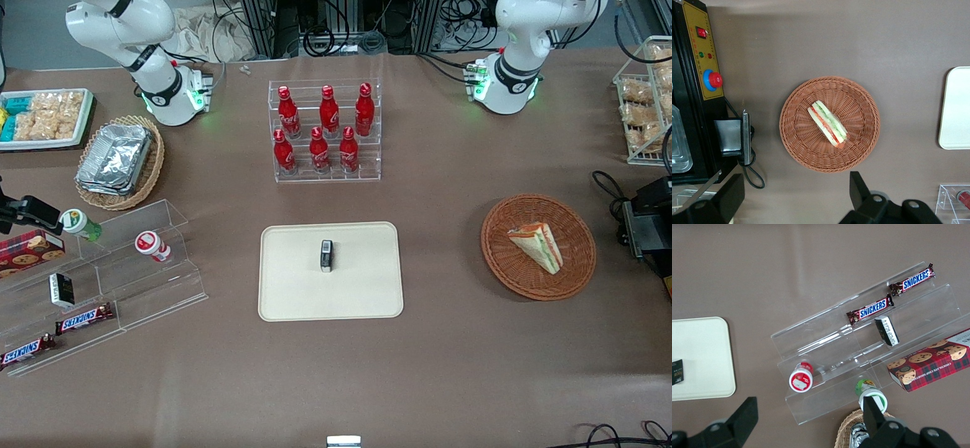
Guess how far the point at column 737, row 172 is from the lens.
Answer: 24.5 inches
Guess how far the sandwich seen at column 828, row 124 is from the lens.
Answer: 19.2 inches
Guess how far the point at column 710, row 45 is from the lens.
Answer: 19.6 inches
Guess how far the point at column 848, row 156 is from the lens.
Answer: 22.7 inches
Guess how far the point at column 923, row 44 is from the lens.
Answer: 21.0 inches
